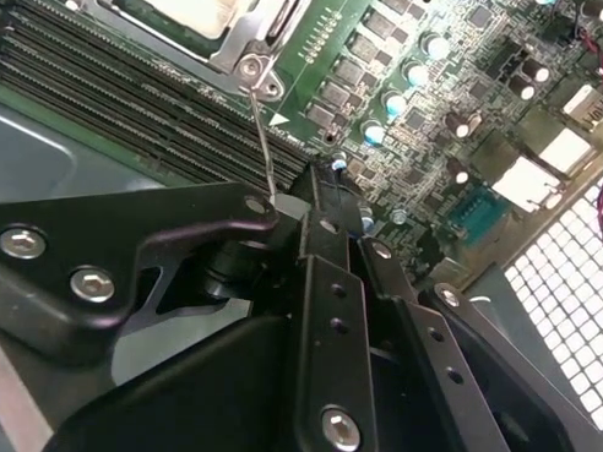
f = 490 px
How far away from the viewer does the spot at column 174, row 437 sit? Tell me briefly. Answer: 59 millimetres, roughly.
Is the spot at column 47, row 120 set back farther from the camera than the spot at column 327, row 430? Answer: Yep
Depth reading at the spot at column 129, row 274? Tell me briefly. Answer: Looks like 74 millimetres.
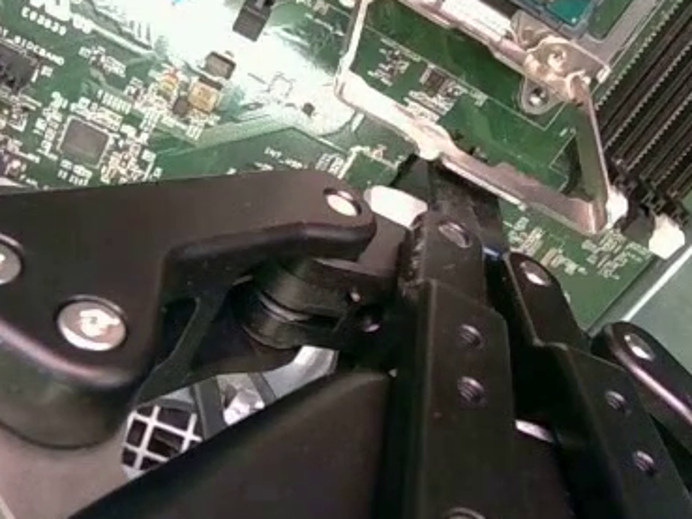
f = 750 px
How far away from the viewer does the spot at column 664, row 21 sit? Tell me briefly. Answer: 181 millimetres, roughly.
Is the spot at column 460, row 115 set back farther from the camera than the spot at column 205, row 501? Answer: Yep
Depth reading at the spot at column 454, row 368? Tell me briefly. Answer: Looks like 85 millimetres.
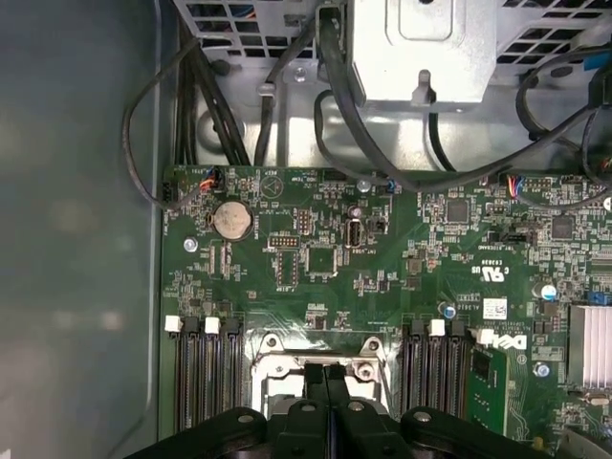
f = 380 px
How far away from the viewer does the spot at column 380, row 155 sit? Tell me briefly. Answer: 160 millimetres, roughly.
Depth reading at the spot at column 188, row 59? Tell me briefly. Answer: Looks like 215 millimetres.
